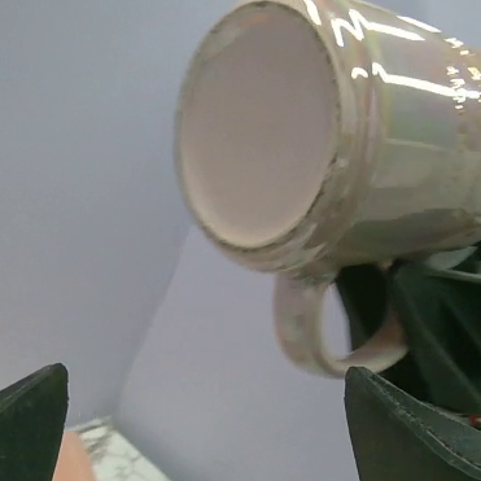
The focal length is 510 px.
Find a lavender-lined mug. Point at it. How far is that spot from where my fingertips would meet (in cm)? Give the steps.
Where the fingertips would meet: pixel (205, 377), depth ~ 14.9 cm
Lavender-lined mug: pixel (346, 138), depth ~ 14.2 cm
Ahead = object depth - fingertip depth = 14.2 - 14.9 = -0.7 cm
Right of the fingertips ~ 4.0 cm
Down from the fingertips ~ -6.8 cm
Distance = sqrt(ahead**2 + right**2 + down**2) = sqrt((-0.7)**2 + 4.0**2 + (-6.8)**2) = 7.9 cm
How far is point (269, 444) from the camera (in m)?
0.893
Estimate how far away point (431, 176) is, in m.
0.166
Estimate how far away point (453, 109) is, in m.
0.165
